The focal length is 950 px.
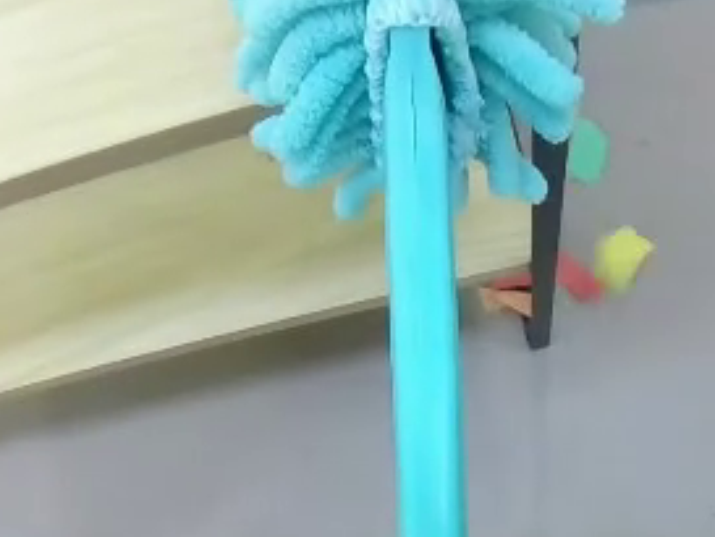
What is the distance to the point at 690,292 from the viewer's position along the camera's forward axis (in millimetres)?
532

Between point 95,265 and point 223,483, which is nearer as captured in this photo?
point 95,265

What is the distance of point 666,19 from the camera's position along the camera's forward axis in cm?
58.2

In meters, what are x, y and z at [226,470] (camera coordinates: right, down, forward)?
(-0.078, 0.118, 0.547)

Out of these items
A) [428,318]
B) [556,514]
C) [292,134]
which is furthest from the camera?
[556,514]

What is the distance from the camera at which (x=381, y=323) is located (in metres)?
0.555

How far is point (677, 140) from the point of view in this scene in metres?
0.558

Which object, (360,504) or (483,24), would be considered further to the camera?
(360,504)

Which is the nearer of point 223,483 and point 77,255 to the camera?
point 77,255

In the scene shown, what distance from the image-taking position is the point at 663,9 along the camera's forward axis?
0.584 metres

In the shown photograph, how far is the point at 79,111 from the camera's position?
227mm

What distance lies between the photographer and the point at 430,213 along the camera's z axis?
13.7cm

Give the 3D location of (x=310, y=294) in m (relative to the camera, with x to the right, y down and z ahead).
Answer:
(-0.020, 0.011, 0.397)

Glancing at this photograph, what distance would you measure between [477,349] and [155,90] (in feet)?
1.148

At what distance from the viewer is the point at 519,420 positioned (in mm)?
527

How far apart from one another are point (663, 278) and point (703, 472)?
0.115 meters

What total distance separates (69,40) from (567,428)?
0.377m

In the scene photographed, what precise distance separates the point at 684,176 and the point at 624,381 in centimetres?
13.2

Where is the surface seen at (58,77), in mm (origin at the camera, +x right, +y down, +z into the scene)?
(-76, -50, 232)

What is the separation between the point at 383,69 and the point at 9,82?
133 mm

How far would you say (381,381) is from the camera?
21.50 inches

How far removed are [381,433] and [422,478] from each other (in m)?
0.416

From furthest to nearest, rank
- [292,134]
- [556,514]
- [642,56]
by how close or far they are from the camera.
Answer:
[642,56] → [556,514] → [292,134]
